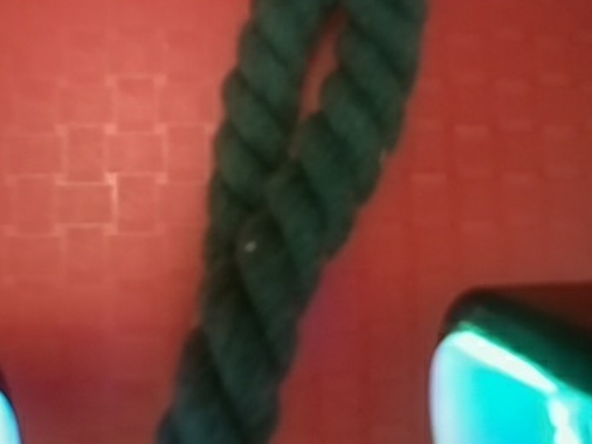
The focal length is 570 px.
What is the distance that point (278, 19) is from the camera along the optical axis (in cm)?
9.4

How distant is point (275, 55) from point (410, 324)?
52 mm

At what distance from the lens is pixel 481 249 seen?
0.103 meters

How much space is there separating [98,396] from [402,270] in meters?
0.056

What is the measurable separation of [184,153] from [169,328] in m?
0.030

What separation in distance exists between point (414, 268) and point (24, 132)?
71 mm

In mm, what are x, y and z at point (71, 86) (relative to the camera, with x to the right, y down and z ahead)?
(-39, -23, 93)

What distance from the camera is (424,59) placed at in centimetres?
10.2

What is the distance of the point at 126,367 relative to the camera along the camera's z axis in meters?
0.095

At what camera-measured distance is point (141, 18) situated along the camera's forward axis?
95mm

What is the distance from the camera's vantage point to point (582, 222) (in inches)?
4.19

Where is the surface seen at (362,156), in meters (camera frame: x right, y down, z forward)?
(0.011, -0.011, 0.094)

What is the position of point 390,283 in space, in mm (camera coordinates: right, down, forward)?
(16, 11, 101)

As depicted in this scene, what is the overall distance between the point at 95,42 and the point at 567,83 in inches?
3.40

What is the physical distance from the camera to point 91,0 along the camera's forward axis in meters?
0.094

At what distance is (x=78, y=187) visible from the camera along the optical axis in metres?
0.094

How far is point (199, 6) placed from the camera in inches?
3.81

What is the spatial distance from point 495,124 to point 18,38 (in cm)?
8.6
